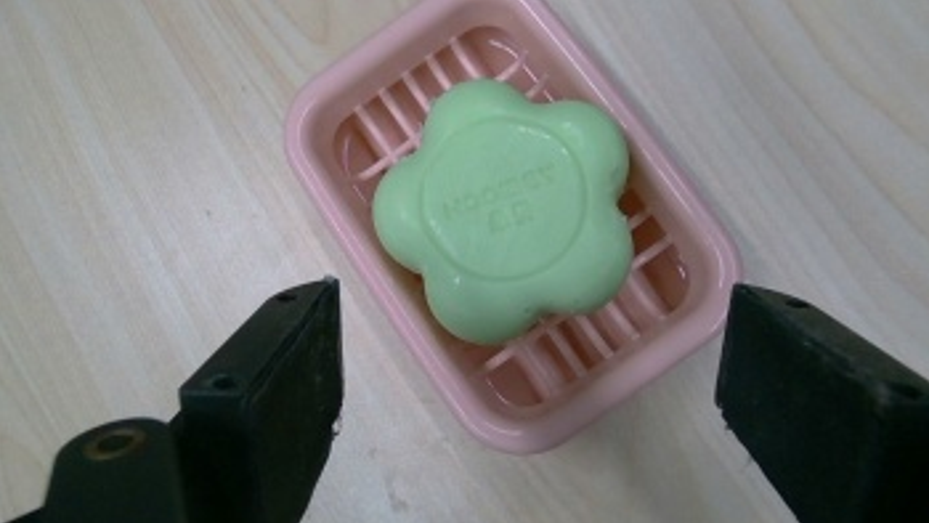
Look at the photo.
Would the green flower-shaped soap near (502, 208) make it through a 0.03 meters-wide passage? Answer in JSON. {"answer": false}
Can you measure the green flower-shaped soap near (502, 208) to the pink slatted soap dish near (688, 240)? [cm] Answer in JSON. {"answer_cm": 5.4}
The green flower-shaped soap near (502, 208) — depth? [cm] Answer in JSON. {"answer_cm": 13.4}
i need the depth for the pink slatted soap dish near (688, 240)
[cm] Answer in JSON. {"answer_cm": 15.4}
